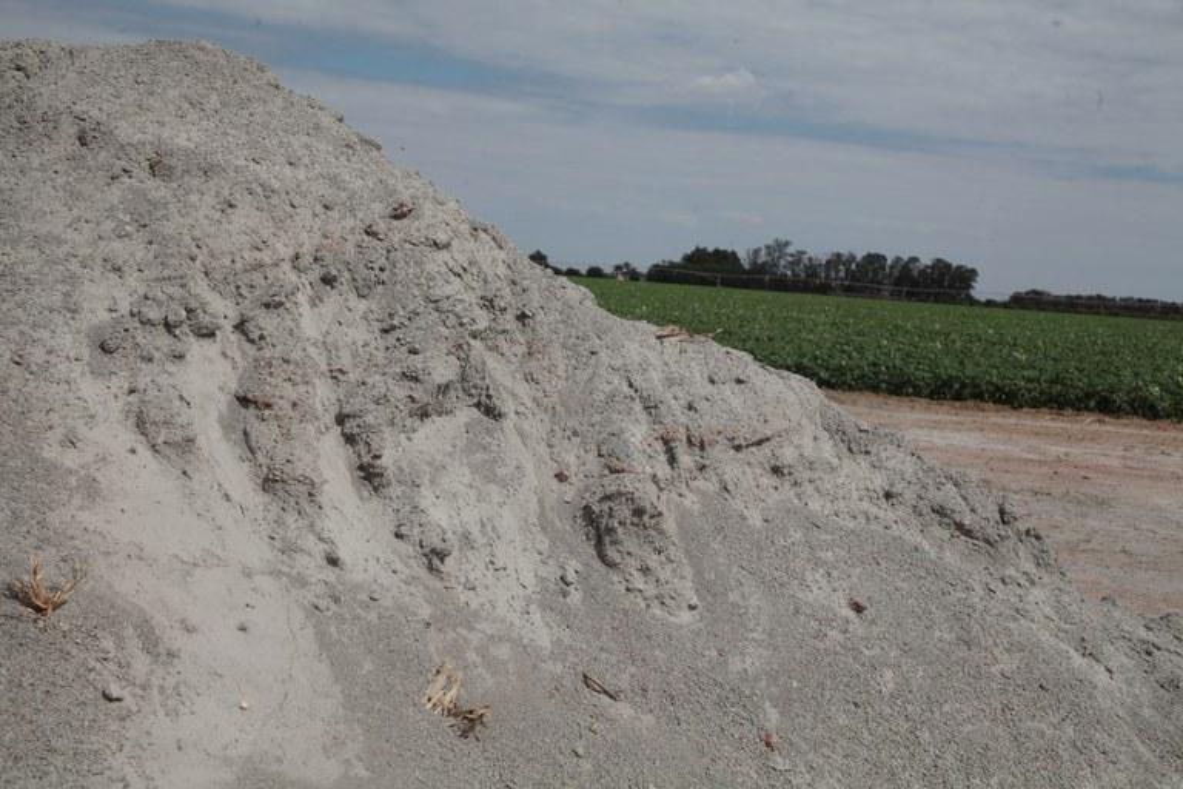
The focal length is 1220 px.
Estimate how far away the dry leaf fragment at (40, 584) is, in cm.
422.7
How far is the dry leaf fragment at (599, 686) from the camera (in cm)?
522.3
